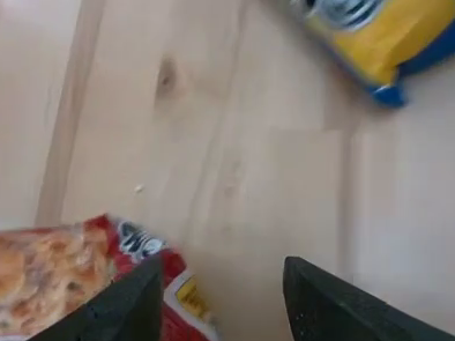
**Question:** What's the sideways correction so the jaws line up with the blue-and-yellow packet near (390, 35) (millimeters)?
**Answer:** right 48

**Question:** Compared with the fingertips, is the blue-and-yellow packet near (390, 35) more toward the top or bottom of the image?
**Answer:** top

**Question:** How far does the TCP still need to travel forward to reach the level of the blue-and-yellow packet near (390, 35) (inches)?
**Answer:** 0.9

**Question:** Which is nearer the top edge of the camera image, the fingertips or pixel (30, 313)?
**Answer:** the fingertips

